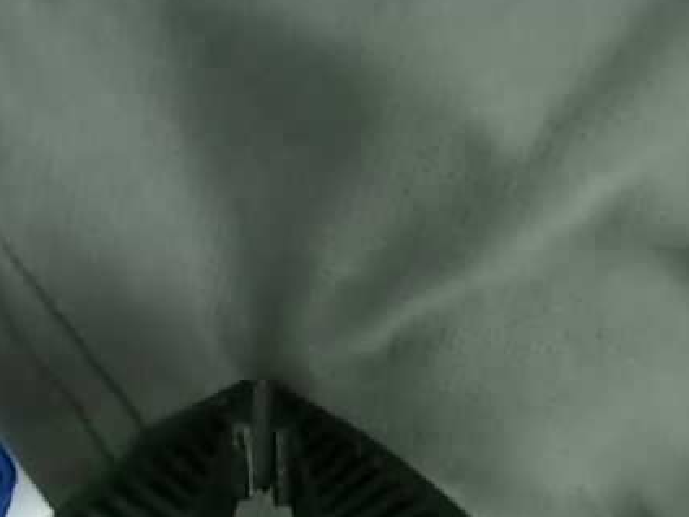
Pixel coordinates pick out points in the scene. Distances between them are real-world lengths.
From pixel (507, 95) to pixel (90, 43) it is 0.06 m.
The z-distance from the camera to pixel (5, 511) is 0.12 m.
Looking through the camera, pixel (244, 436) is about 0.11 m away.
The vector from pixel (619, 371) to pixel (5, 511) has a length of 0.10 m.
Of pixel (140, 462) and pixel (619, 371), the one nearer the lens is pixel (140, 462).
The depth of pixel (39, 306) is 0.11 m.
